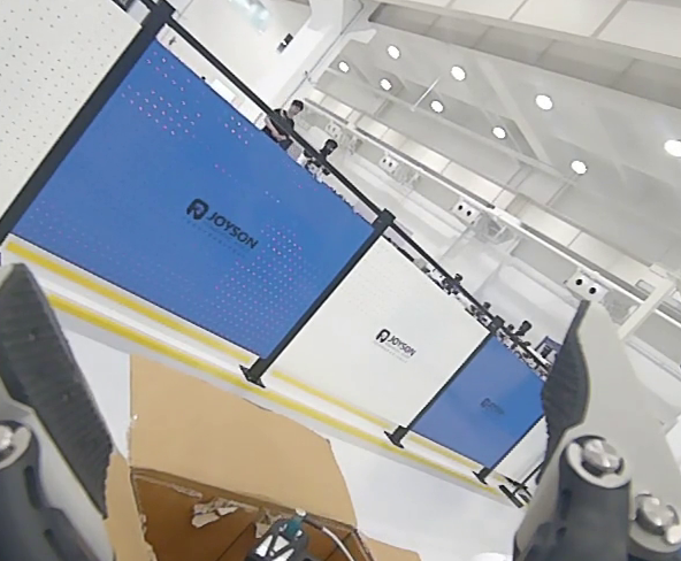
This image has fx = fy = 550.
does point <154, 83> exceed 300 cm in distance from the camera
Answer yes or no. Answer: No.
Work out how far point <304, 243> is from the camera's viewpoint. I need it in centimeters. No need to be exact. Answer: 277 cm, roughly.
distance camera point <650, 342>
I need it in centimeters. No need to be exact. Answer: Point <650, 342> sits about 854 cm away.
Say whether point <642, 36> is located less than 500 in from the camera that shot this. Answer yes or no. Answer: Yes.
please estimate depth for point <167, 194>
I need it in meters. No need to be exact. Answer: Point <167, 194> sits about 2.30 m away.
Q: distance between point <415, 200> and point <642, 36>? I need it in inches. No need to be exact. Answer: About 176 in.
